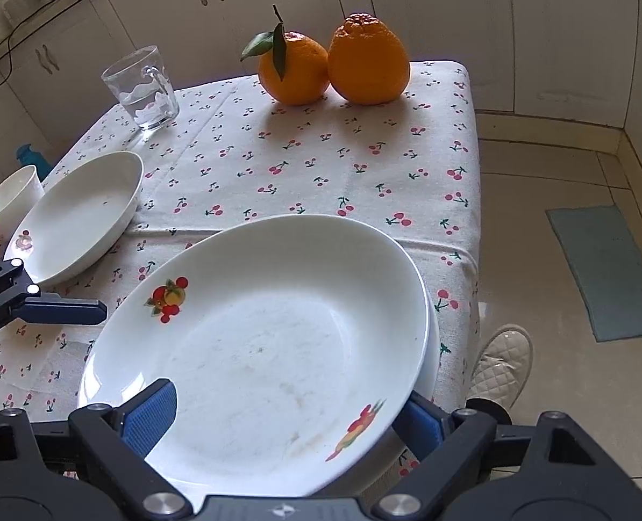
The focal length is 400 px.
Measured from the camera, the closer of the tiled floor located at (566,303) and the table located at (351,164) is the table.
The distance from the table located at (351,164) to the shoe located at (504,362) is 44.5 cm.
Compared with the spot at pixel (34,200), the shoe located at (504,362) is farther from the lens by 19.4 cm.
The z-distance from the camera to the spot at pixel (514,238) is 90.0 cm.
Of the spot at pixel (170,128) and the spot at pixel (228,441), the one farther from the camera is the spot at pixel (170,128).
The distance of the spot at pixel (258,465) from the tiled floor located at (566,303) is about 84.0 cm.
In this image, the depth of the spot at pixel (5,21) is roughly 115.0 cm.
Of the spot at pixel (121,64) and the spot at pixel (258,465), the one sitting further away is the spot at pixel (121,64).
